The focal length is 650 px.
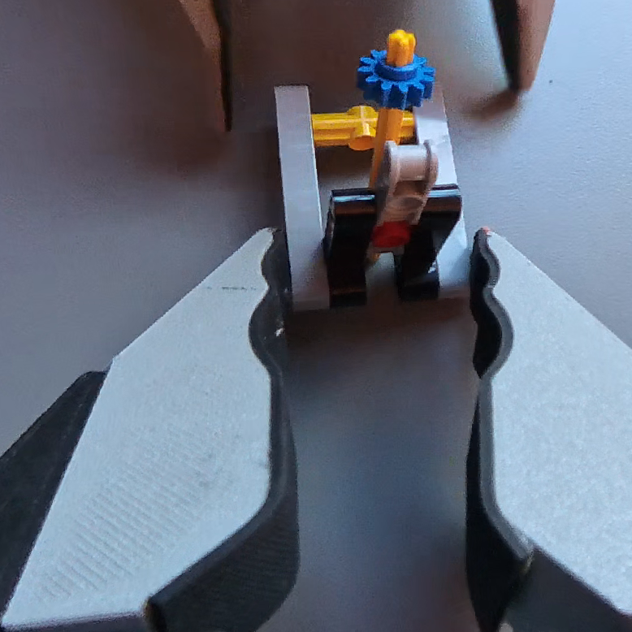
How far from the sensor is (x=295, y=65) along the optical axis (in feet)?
0.552

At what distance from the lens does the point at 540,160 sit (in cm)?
15.5

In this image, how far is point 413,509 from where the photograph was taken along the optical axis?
140 millimetres

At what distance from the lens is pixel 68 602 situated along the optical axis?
67mm

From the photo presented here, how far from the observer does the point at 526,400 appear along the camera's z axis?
0.285 ft

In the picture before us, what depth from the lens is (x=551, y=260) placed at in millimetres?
149

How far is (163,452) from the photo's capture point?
0.083 m
